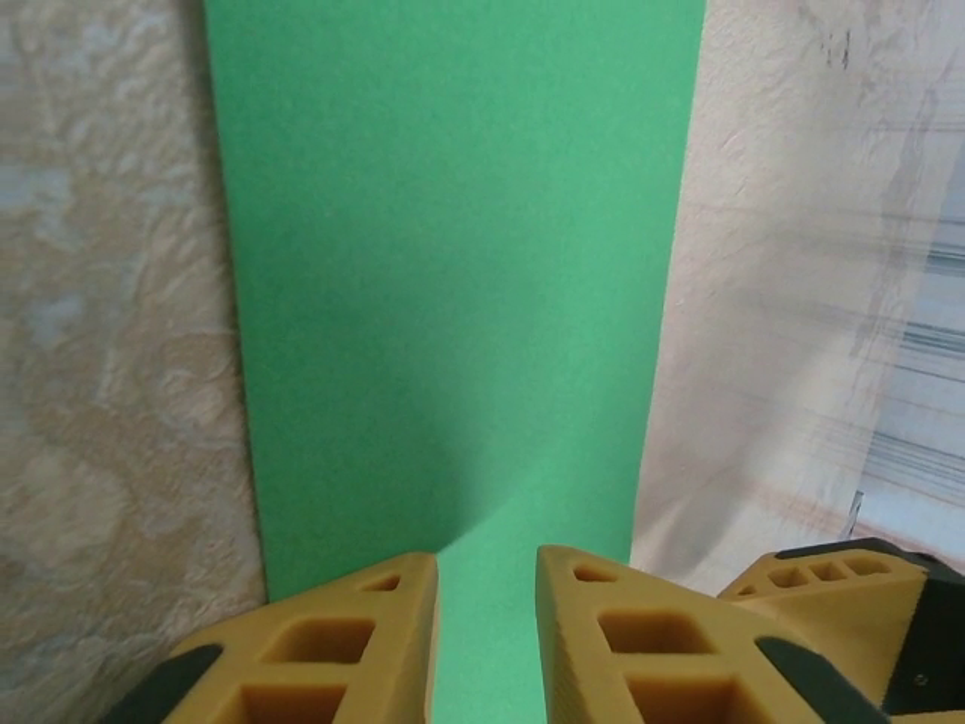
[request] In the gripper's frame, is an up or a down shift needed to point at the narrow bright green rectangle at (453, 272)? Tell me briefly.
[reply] Shift up.
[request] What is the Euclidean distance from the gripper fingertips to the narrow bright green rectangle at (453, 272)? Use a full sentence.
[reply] Right now, the narrow bright green rectangle at (453, 272) is 48 mm from the gripper tips.
